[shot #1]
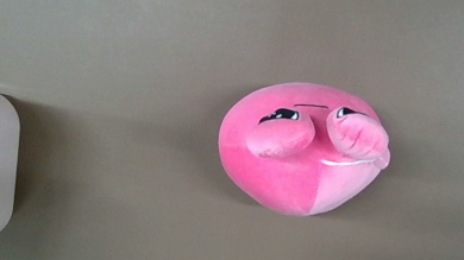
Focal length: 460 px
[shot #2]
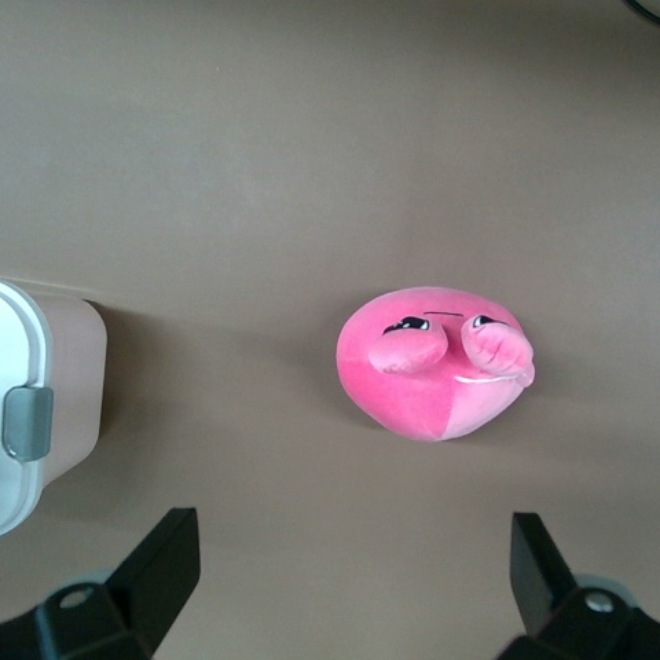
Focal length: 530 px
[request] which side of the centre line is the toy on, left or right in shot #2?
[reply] Right.
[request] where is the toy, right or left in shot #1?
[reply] Right.
